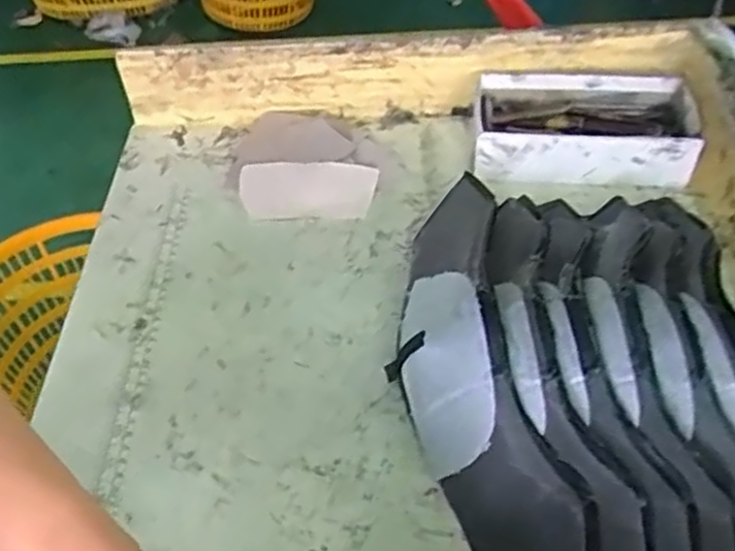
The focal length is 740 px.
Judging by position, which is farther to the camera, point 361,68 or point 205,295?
point 361,68

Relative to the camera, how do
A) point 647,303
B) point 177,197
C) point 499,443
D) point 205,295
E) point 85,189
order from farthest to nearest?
point 85,189 > point 177,197 > point 205,295 > point 647,303 > point 499,443

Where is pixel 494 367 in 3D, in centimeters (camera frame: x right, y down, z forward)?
(8.0, 5.8, 46.6)

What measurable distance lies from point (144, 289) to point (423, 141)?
0.298 m

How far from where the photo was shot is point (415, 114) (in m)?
0.729

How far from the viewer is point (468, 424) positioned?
465 mm

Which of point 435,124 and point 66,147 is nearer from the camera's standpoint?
point 435,124

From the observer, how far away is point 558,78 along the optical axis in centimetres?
68.4

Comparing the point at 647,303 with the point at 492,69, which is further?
the point at 492,69

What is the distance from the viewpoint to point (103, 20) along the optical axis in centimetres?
243.2

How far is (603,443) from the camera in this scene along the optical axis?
446mm

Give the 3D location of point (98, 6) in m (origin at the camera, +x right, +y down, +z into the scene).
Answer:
(-0.869, -0.869, 2.395)

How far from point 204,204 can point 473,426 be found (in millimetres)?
322

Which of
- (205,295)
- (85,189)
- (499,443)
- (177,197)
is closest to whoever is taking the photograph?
(499,443)

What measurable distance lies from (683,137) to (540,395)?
293mm

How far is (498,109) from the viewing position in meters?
0.699

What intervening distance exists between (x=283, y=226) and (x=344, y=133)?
11.8cm

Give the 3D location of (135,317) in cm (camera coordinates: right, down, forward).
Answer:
(-17.7, 3.2, 56.8)

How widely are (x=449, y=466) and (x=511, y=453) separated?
4.0 centimetres

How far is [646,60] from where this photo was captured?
0.690m

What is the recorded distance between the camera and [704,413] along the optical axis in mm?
454

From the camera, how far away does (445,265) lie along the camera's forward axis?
0.554 metres

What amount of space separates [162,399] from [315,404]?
0.107 m
